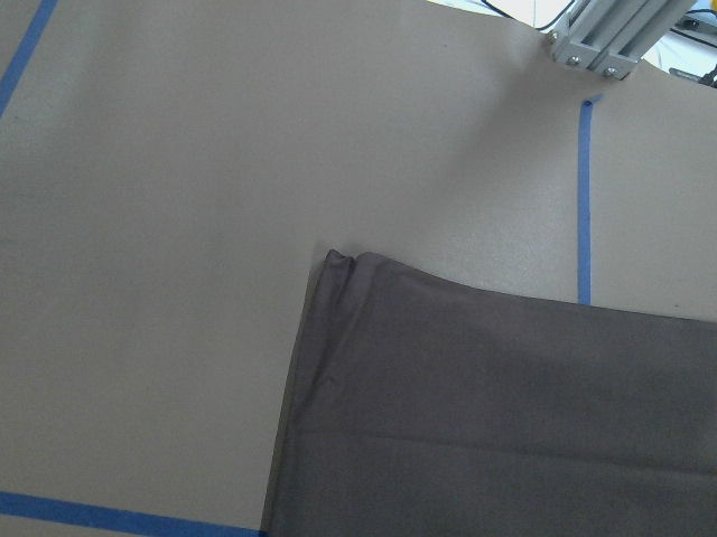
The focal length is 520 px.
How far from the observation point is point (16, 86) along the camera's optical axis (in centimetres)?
32.8

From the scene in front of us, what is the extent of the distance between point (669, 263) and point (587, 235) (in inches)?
2.65

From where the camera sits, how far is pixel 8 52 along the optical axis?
0.335 metres

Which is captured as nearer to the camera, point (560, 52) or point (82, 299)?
point (82, 299)

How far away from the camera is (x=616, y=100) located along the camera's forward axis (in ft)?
1.406

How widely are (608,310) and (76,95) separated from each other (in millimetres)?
383

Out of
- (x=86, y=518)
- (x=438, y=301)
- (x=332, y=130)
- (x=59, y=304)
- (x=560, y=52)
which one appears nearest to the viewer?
(x=86, y=518)

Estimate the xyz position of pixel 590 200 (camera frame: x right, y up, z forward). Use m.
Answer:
(0.174, 0.053, 0.391)

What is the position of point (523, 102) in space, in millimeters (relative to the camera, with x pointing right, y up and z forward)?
(129, 133, 408)

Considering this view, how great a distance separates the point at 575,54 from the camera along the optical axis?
0.413 meters

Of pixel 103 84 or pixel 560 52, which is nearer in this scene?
pixel 103 84

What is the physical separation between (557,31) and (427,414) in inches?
12.72

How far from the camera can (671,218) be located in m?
0.401

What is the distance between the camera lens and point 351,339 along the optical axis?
12.55 inches

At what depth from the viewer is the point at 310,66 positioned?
14.93 inches

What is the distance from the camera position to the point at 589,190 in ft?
1.292

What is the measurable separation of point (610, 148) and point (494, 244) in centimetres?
13.9

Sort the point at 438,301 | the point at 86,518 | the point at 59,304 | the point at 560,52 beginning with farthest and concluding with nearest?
the point at 560,52
the point at 438,301
the point at 59,304
the point at 86,518

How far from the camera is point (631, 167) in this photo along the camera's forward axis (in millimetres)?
409

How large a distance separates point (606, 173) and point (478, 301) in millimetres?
157

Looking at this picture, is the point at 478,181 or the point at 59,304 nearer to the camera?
the point at 59,304

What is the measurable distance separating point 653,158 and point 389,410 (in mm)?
299

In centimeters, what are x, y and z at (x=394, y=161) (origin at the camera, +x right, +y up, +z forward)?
(2.5, 7.8, 36.8)
